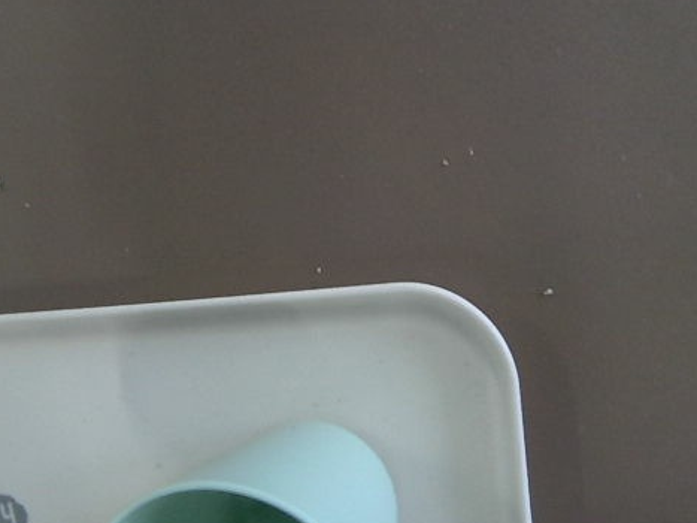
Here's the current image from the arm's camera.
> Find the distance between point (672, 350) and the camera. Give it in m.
0.215 m
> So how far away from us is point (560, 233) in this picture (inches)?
8.6 in
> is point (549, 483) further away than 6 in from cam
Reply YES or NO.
YES
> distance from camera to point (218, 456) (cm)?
24.7 cm
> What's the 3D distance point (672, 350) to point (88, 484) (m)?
0.211 m
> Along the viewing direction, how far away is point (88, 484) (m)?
0.263 m
